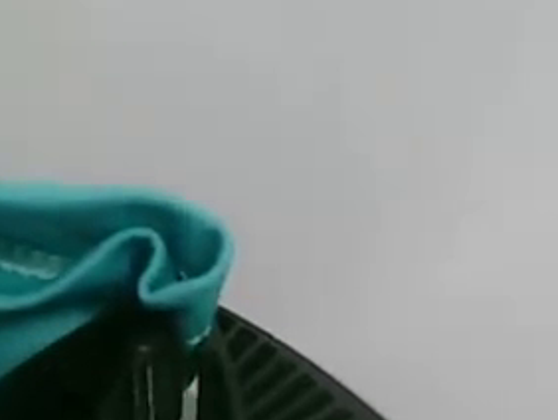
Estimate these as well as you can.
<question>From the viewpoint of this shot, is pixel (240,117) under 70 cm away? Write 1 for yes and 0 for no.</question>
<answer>1</answer>
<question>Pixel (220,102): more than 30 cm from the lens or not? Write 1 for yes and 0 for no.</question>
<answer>1</answer>
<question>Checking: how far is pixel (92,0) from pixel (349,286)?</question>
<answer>21.4 cm.</answer>
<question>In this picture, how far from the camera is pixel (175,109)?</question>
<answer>49.3 cm.</answer>
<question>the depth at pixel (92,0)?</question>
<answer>44.0 cm.</answer>
